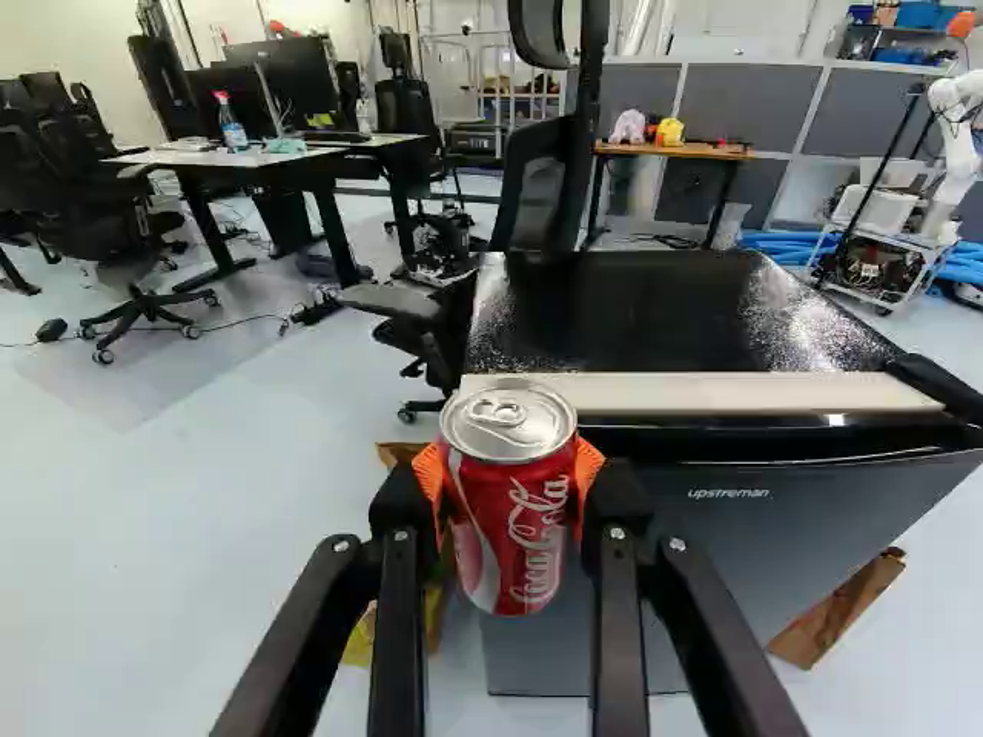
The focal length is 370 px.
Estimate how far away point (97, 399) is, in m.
1.529
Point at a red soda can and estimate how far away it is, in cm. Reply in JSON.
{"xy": [510, 433], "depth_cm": 14.2}
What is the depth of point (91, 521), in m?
1.079
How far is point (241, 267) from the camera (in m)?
2.652
